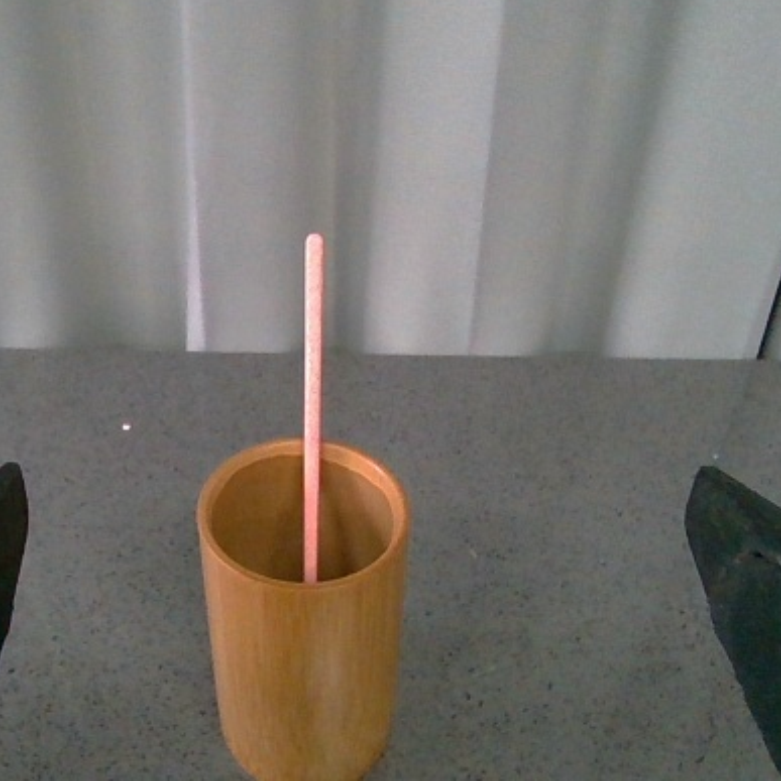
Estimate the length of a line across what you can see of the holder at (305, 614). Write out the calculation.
True size ≈ 7.5 cm
Opposite edges: (208, 609), (400, 609)
Size in pixels = 400 − 208 = 192 px
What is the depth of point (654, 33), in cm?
53.0
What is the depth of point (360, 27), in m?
0.542
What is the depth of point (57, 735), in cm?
37.1
